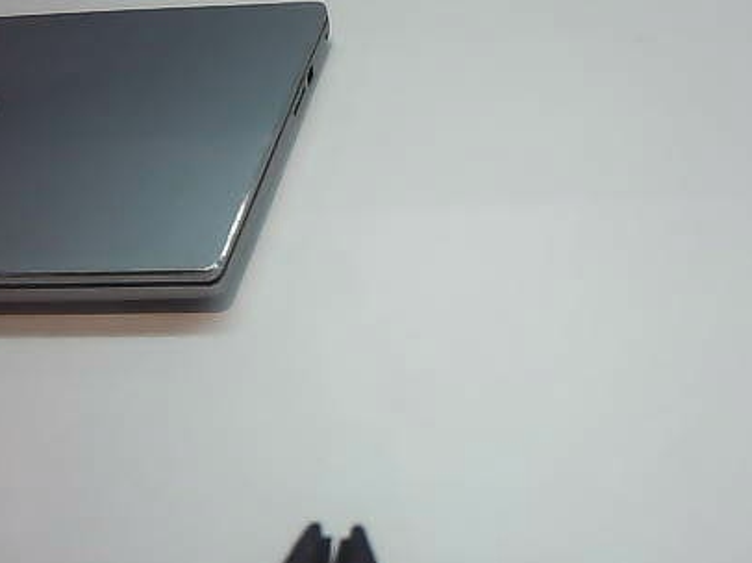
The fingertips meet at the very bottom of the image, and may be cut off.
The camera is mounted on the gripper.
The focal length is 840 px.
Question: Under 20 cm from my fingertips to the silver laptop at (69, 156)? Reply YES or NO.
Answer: NO

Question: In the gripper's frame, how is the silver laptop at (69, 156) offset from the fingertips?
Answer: left by 14.4 cm, down by 7.8 cm, forward by 25.7 cm

